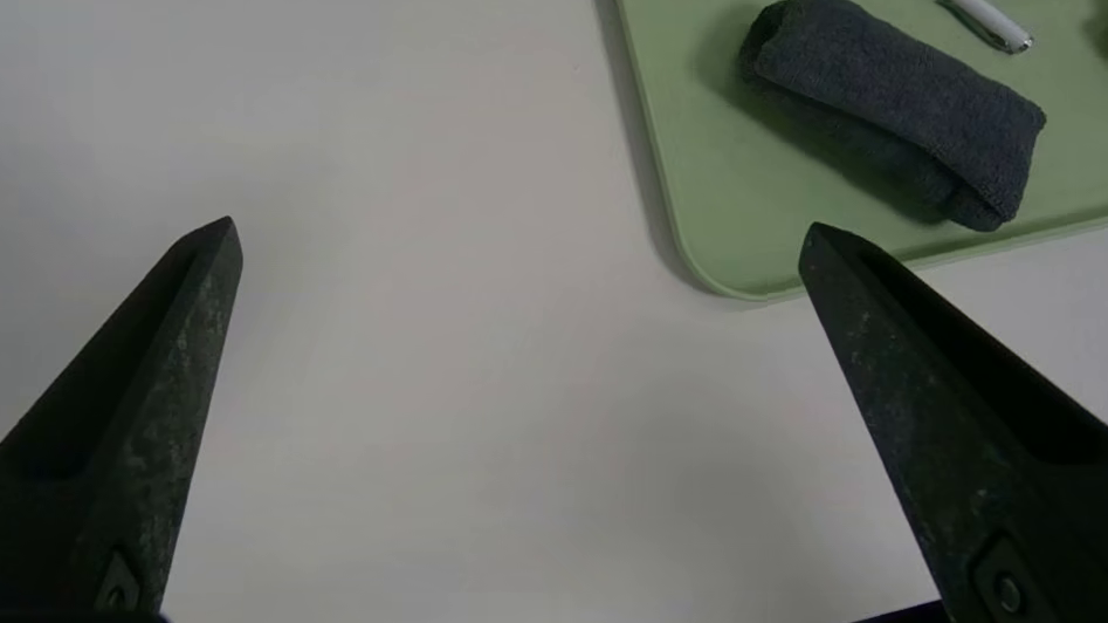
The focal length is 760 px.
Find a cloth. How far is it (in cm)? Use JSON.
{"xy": [889, 107], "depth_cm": 28.9}
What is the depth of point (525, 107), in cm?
33.1
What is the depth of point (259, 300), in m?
0.317
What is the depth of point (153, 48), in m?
0.324
